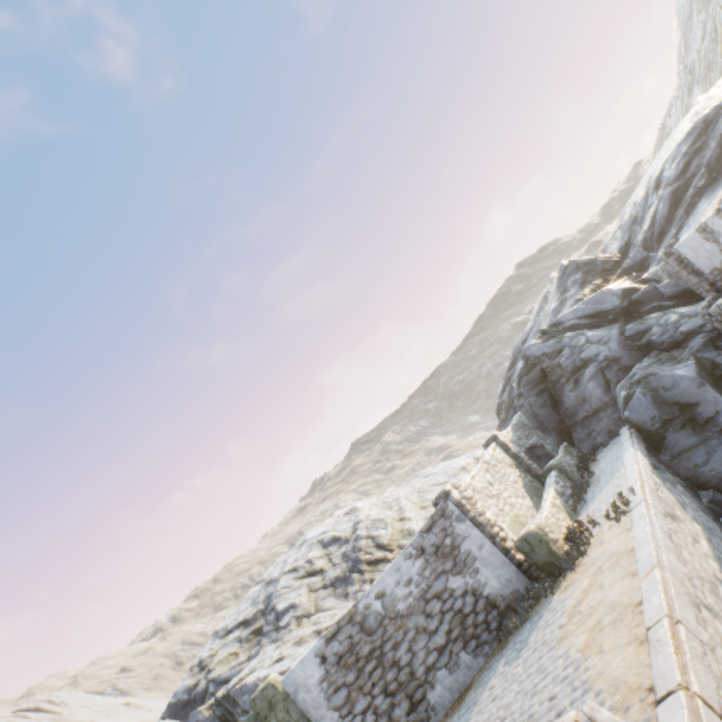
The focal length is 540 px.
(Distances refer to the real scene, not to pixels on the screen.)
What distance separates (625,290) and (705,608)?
14.9 m

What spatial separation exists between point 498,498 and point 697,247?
9.79m

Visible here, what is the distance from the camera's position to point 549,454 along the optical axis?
20.6m

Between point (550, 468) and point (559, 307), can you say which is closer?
point (550, 468)

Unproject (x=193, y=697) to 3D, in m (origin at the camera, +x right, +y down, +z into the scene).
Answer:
(-5.64, 11.44, 19.27)

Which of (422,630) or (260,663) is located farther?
(260,663)

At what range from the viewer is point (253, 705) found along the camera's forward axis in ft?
39.5

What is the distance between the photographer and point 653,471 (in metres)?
14.4

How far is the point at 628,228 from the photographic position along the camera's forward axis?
2916 cm

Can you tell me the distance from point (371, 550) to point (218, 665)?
21.8 feet

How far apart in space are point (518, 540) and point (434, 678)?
3.56 m

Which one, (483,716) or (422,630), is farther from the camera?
(422,630)

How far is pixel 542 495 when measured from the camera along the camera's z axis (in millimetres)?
17812

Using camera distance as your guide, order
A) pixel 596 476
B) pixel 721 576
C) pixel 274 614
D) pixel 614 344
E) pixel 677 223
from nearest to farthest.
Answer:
1. pixel 721 576
2. pixel 596 476
3. pixel 614 344
4. pixel 274 614
5. pixel 677 223

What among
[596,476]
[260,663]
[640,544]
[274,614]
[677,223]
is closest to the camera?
[640,544]

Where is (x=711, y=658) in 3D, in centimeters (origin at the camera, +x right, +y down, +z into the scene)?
(444, 375, 675)

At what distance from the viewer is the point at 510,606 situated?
502 inches

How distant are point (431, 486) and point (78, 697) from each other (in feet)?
224

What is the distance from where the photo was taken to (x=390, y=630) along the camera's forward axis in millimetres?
12613

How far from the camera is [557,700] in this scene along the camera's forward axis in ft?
26.5

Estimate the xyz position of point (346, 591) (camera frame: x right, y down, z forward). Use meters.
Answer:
(-0.42, 8.01, 19.32)

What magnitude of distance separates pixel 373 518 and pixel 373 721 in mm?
10715

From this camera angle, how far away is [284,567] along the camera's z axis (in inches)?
971
